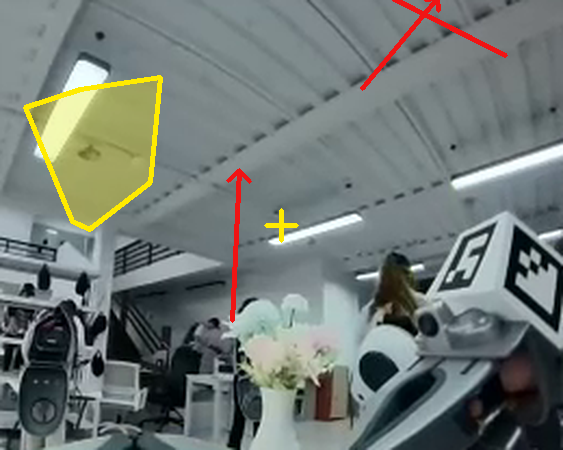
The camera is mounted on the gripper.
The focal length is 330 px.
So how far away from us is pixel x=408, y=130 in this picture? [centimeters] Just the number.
318
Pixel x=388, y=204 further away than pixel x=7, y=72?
Yes.
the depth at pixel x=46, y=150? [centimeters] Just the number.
210
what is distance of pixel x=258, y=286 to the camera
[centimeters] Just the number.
587
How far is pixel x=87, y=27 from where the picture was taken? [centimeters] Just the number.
170
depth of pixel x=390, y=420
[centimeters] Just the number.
21
